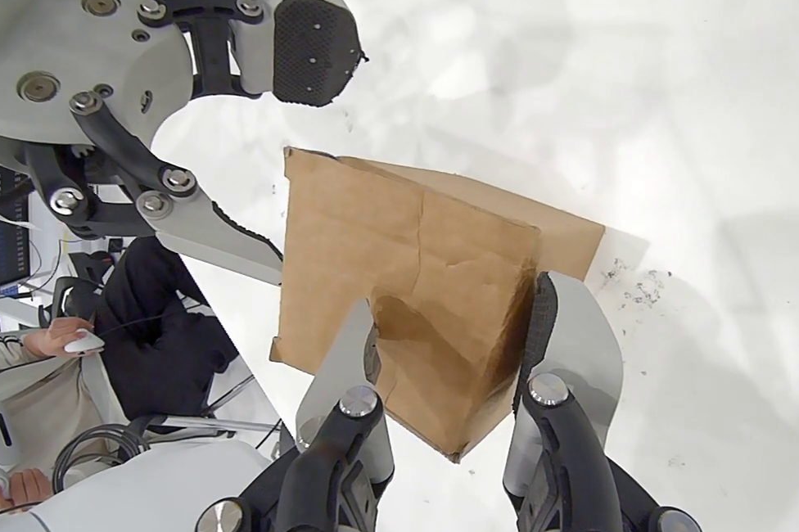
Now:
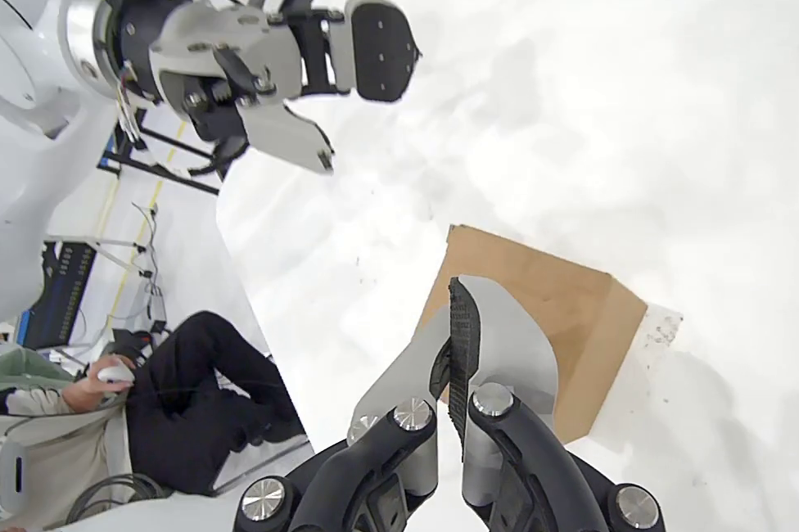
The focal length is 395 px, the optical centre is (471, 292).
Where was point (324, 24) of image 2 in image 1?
moved
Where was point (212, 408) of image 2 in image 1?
[182, 335]
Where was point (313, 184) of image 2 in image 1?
hidden
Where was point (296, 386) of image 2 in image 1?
[238, 336]
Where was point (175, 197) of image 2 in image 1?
hidden
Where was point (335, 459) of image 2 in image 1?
on the gripper
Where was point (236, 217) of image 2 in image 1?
hidden
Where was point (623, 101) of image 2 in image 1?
out of view
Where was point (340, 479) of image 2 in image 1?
on the gripper
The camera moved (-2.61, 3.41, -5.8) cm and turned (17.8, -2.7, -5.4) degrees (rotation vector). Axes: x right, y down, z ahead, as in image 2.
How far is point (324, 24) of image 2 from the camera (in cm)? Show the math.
In image 1: it moved, so can't triangulate
Estimated depth ≈ 22.0 cm
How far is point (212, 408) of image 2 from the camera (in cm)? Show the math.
In image 1: (182, 335)
Lens distortion: small
Corrected for the turn = (182, 335) rotated by (-17.8, 2.7, 5.4) degrees = (181, 435)
Shift in x = 181 − 212 = -31 px
Pixels from centre = 181 − 471 = -290 px
Depth = (focal length × move right − pixels from centre × move ahead) / shift = (395 × (-2.61) − (-290) × (-5.8)) / (-31) = (-1030.95 − 1682) / (-31) = -2712.95 / (-31) = 87.5 cm
